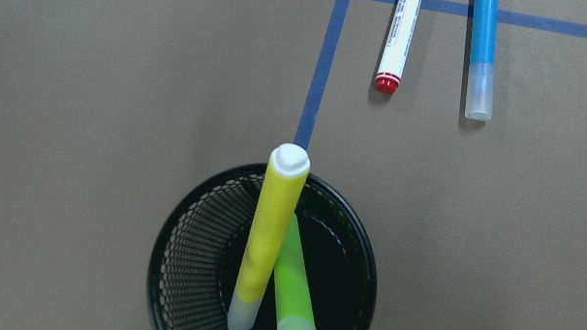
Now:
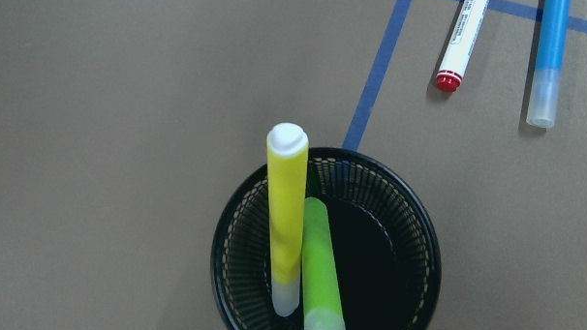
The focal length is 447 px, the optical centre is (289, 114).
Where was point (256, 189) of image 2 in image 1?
[191, 209]
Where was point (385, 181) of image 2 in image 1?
[317, 190]
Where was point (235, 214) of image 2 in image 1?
[171, 237]
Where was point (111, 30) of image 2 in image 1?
[50, 59]
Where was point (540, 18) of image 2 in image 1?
[472, 14]
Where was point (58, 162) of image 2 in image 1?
[2, 198]
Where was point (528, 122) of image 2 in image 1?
[467, 116]
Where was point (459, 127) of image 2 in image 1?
[402, 127]
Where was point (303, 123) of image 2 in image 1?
[249, 136]
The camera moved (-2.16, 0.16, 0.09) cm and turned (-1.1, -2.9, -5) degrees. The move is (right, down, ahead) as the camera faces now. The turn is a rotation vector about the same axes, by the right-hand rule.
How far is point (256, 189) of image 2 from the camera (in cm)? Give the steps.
Match in image 1: (191, 209)
Lens distortion: small
With the camera's turn undone = (191, 209) rotated by (1.1, 2.9, 5) degrees = (207, 191)
Shift in x = 207 − 256 = -49 px
Pixels from centre = 207 − 289 = -82 px
Depth = (focal length × move right − pixels from centre × move ahead) ÷ shift = (447 × (-2.16) − (-82) × 0.09) ÷ (-49) = (-965.52 − (-7.38)) ÷ (-49) = -958.14 ÷ (-49) = 19.6 cm
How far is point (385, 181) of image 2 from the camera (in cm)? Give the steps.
Match in image 1: (317, 190)
Lens distortion: small
With the camera's turn undone = (317, 190) rotated by (1.1, 2.9, 5) degrees = (333, 185)
Shift in x = 333 − 385 = -52 px
Pixels from centre = 333 − 289 = 44 px
Depth = (focal length × move right − pixels from centre × move ahead) ÷ shift = (447 × (-2.16) − 44 × 0.09) ÷ (-52) = (-965.52 − 3.96) ÷ (-52) = -969.48 ÷ (-52) = 18.6 cm
